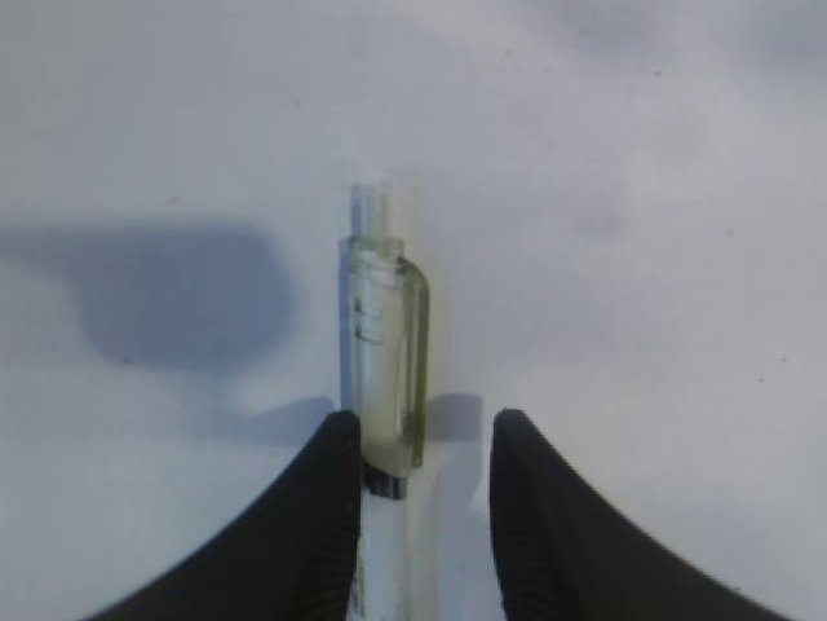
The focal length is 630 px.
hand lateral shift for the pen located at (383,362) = Left: 0.8 centimetres
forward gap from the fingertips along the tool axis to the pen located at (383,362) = 0.7 centimetres
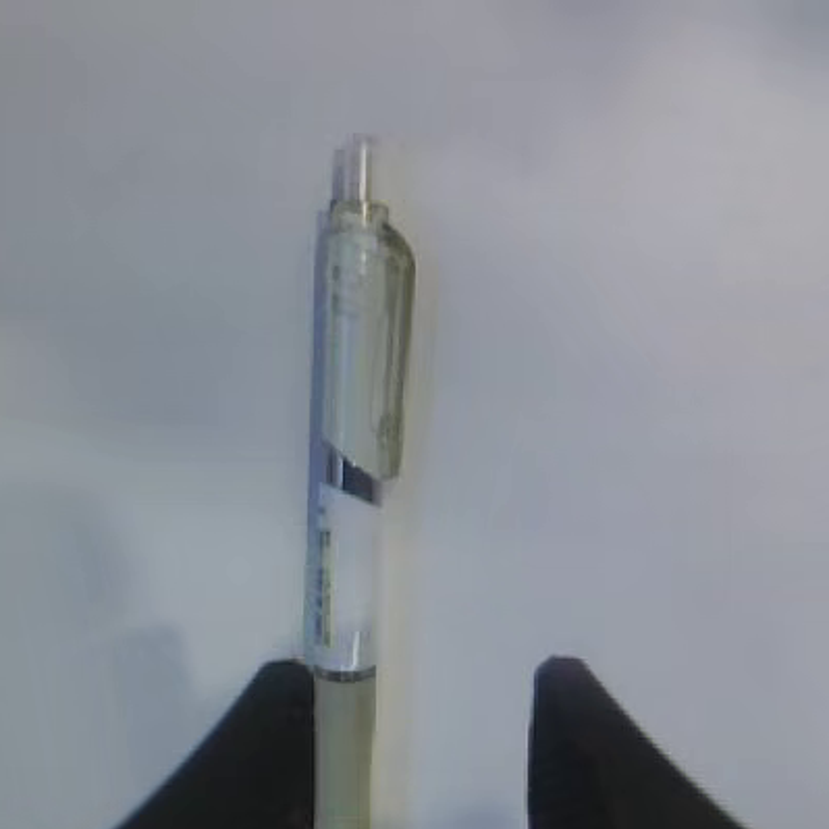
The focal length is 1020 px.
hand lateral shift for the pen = Left: 1.3 centimetres
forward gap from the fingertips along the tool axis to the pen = 6.5 centimetres
